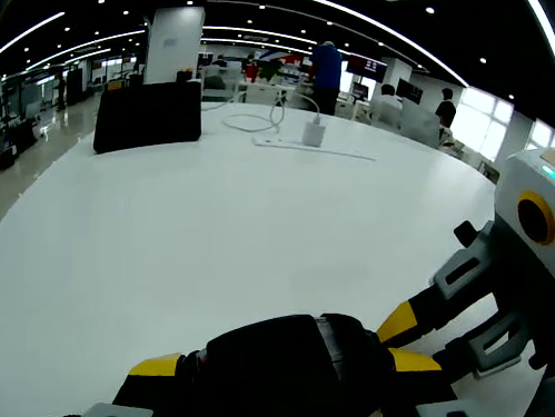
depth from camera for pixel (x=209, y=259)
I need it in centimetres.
19.4 cm or so.
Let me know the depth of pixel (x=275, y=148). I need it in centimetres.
46.7 cm, roughly.
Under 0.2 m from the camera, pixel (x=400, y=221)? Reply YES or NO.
NO
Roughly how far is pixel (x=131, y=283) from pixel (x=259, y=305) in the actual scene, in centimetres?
Straight line: 10.5 cm.
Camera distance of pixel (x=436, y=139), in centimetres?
It's 159.7 cm away.
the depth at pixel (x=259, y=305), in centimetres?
16.3 cm from the camera.
